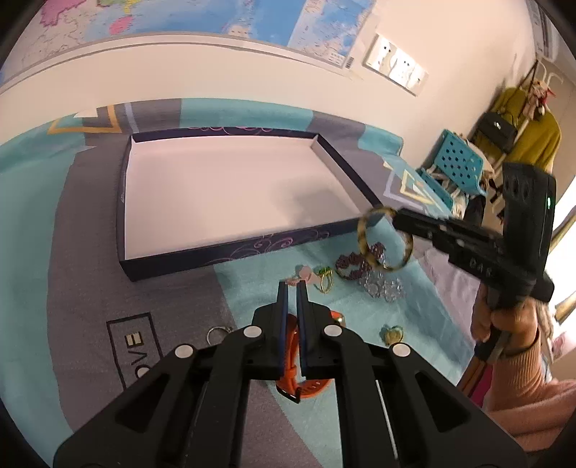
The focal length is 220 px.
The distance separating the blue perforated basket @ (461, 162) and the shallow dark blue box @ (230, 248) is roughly 37 in.
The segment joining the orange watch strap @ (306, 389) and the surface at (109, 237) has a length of 8 in.
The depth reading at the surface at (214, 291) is 7 in.
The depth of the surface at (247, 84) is 12 in.
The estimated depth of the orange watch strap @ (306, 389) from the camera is 5 in.
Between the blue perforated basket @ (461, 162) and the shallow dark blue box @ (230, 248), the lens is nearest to the shallow dark blue box.
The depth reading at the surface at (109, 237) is 6 in.
